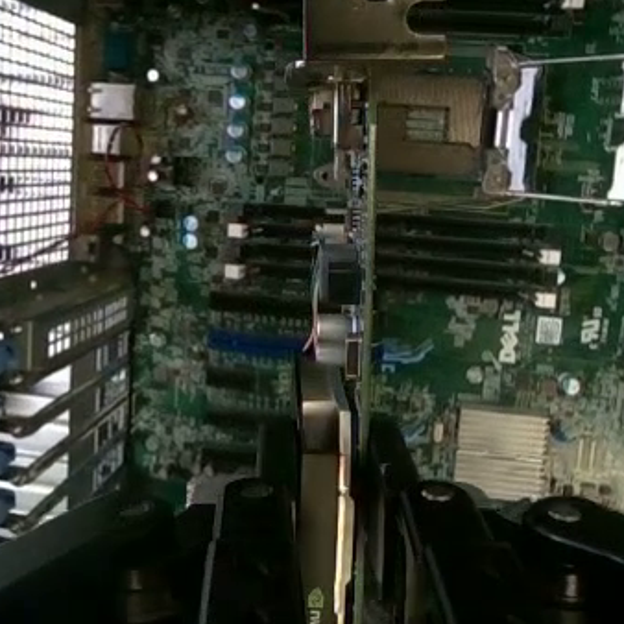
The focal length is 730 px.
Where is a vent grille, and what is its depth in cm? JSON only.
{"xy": [19, 130], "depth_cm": 29.4}
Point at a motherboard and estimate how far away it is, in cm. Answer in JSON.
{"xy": [536, 370], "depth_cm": 35.2}
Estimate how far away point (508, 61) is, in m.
0.336
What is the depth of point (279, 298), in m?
0.370
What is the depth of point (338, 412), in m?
0.142
